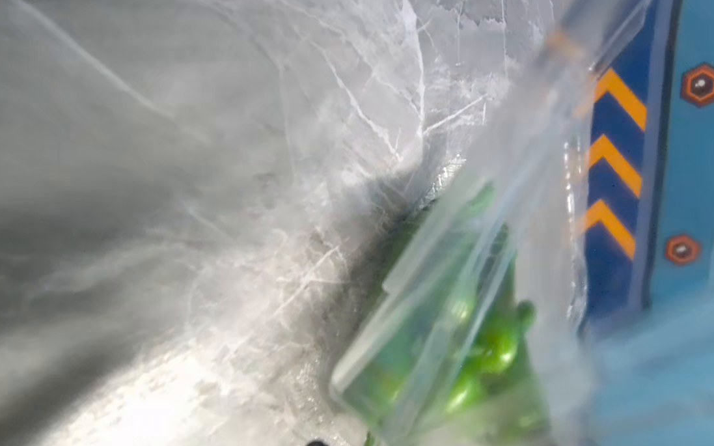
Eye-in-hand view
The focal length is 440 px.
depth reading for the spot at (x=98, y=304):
0.104 m.
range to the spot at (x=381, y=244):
0.177 m.
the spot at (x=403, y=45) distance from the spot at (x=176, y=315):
0.120 m.
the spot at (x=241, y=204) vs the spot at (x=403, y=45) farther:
The spot at (x=403, y=45).
